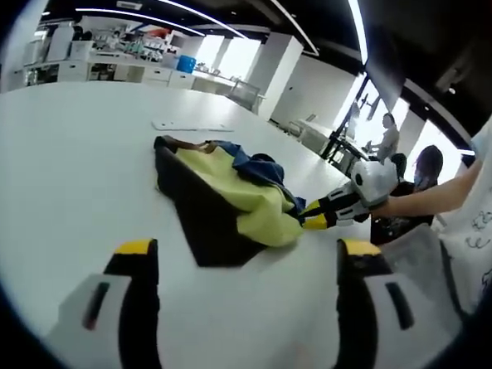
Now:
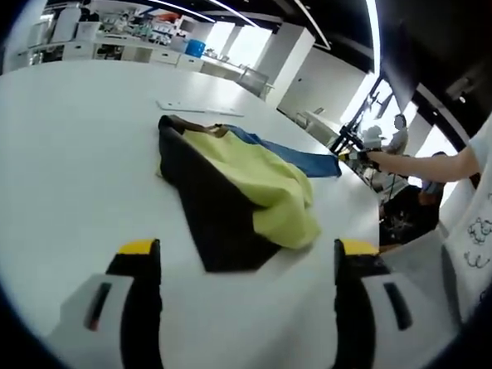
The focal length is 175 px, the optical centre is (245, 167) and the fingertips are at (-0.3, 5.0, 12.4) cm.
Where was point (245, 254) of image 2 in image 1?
[232, 252]
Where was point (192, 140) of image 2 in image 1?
[184, 157]
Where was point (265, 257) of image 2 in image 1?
[250, 254]
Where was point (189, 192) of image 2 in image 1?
[183, 203]
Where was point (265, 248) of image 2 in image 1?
[250, 247]
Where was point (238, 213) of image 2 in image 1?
[225, 218]
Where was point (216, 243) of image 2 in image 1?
[206, 244]
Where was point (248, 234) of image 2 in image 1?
[234, 235]
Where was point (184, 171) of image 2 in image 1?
[177, 185]
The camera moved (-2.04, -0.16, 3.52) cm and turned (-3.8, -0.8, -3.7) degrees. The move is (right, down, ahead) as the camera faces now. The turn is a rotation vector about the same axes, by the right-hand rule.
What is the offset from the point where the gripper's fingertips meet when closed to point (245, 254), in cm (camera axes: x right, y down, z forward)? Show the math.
Same point in image 1: (232, 252)
Lens distortion: small
Without the rotation = (232, 252) rotated by (3.8, 0.8, 3.7) degrees = (230, 237)
Shift in y = 237 - 254 = -17 px
Pixels from centre = 237 - 167 = 70 px
Depth = (focal length * move down - pixels from centre * move ahead) / shift = (175 * (-0.16) - 70 * 3.52) / (-17) = (-28 - 246.4) / (-17) = -274.4 / (-17) = 16.1 cm
Right of the camera ≈ -0.1 cm
Down from the camera ≈ 8.8 cm
From the fingertips = (right, down, depth) - fingertips = (-0.1, 8.8, 16.1) - (-0.3, 5.0, 12.4) = (0.2, 3.8, 3.7) cm
Between the fingers? no
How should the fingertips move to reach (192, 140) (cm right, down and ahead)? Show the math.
Same point in image 1: (184, 157)
Lens distortion: small
Without the rotation = (184, 157) rotated by (3.8, 0.8, 3.7) degrees = (187, 142)
Shift in x = 187 - 192 = -5 px, too small to triangulate
Depth by eye ≈ 30.0 cm
Right of the camera ≈ -9.4 cm
Down from the camera ≈ -4.8 cm
From the fingertips = (right, down, depth) - fingertips = (-9.4, -4.8, 30.0) - (-0.3, 5.0, 12.4) = (-9.1, -9.8, 17.6) cm
Between the fingers? no
